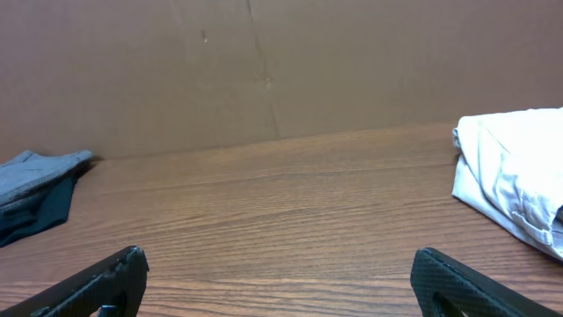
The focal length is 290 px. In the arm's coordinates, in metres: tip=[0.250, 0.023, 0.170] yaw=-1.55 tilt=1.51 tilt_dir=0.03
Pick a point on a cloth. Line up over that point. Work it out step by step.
Cloth: pixel (508, 171)
Where the gripper would land: below the picture
Offset right in the picture ≈ 0.229 m
Offset up in the picture ≈ 0.199 m
Picture right, in the arm's axes = (cos(yaw), sin(yaw)) = (cos(-1.55), sin(-1.55)) = (0.021, -1.000)
Picture up, in the arm's axes = (-sin(yaw), cos(yaw)) = (1.000, 0.021)
Move = offset right × picture right + offset up × picture up = 0.229 × (0.021, -1.000) + 0.199 × (1.000, 0.021) = (0.204, -0.225) m
Goal = tip + move = (0.250, 0.023) + (0.204, -0.225) = (0.454, -0.202) m
Distance to move = √(0.204² + (-0.225)²) = 0.304 m
Already lined up (within 0.02 m)? 0.304 ≥ 0.02, so no
